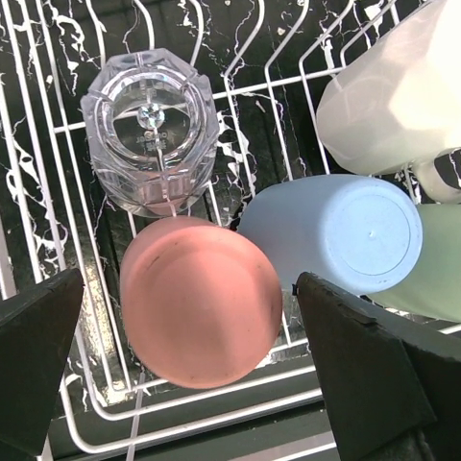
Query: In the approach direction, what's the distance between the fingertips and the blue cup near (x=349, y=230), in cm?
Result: about 2.9 cm
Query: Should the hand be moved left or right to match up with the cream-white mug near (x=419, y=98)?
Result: right
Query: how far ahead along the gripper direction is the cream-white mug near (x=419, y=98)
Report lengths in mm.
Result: about 85 mm
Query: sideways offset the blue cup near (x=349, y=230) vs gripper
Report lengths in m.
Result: right by 0.071 m
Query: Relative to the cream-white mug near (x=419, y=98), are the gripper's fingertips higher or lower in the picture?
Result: lower
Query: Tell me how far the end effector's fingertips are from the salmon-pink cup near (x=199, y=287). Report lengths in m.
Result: about 0.022 m
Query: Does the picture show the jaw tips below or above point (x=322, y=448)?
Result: above
